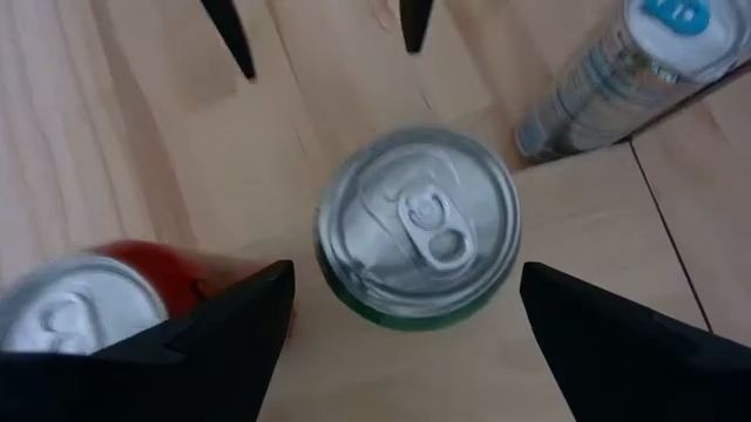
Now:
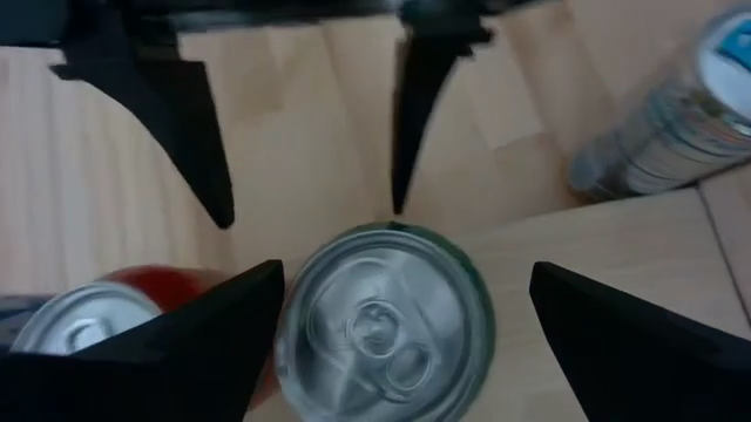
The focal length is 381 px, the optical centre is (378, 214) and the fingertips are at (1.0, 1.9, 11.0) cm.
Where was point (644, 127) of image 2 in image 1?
[585, 83]
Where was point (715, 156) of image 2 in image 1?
[646, 106]
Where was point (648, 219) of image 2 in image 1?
[592, 174]
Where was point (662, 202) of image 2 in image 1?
[602, 158]
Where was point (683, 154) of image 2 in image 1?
[619, 107]
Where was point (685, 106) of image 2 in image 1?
[619, 59]
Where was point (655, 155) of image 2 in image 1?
[596, 109]
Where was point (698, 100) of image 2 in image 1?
[629, 52]
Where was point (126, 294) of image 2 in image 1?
[116, 269]
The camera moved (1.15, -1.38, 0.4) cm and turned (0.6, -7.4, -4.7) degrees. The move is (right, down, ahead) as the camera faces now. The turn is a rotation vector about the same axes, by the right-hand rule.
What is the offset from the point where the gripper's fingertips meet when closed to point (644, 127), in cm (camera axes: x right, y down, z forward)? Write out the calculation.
In image 1: (585, 83)
Lens distortion: small
With the camera's turn undone = (585, 83) rotated by (-0.6, 7.4, 4.7) degrees = (664, 97)
Parallax in y = 97 - 127 = -30 px
Pixels from centre = 97 - 214 = -117 px
Depth = (focal length * move down - pixels from centre * move ahead) / parallax = (381 * (-1.38) - (-117) * 0.4) / (-30) = (-525.78 - (-46.8)) / (-30) = -478.98 / (-30) = 16.0 cm
Right of the camera = (x - centre x) * depth / focal length = (644 - 378) * 16.0 / 381 = 11.2 cm
Down from the camera = (y - centre y) * depth / focal length = (127 - 214) * 16.0 / 381 = -3.7 cm
Offset = (right, down, depth) - fingertips = (11.2, -3.7, 16.0) - (1.0, 1.9, 11.0) = (10.2, -5.6, 5.0) cm
Between the fingers? no
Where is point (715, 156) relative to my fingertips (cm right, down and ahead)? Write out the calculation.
In image 1: (646, 106)
Lens distortion: small
With the camera's turn undone = (646, 106) rotated by (-0.6, 7.4, 4.7) degrees = (736, 125)
Parallax in y = 125 - 156 = -31 px
Pixels from centre = 125 - 214 = -89 px
Depth = (focal length * move down - pixels from centre * move ahead) / parallax = (381 * (-1.38) - (-89) * 0.4) / (-31) = (-525.78 - (-35.6)) / (-31) = -490.18 / (-31) = 15.8 cm
Right of the camera ≈ 14.2 cm
Down from the camera ≈ -2.5 cm
Offset = (right, down, depth) - fingertips = (14.2, -2.5, 15.8) - (1.0, 1.9, 11.0) = (13.2, -4.4, 4.8) cm
Between the fingers? no
